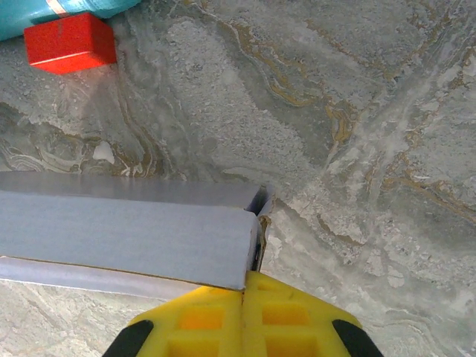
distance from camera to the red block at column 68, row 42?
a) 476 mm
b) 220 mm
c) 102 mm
b
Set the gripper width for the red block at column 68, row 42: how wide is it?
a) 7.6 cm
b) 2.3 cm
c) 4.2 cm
c
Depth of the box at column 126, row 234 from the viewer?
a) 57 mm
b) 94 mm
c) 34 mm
b
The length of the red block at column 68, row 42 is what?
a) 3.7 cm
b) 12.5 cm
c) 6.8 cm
c
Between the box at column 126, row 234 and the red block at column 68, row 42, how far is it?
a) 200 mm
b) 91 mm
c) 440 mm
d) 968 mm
a
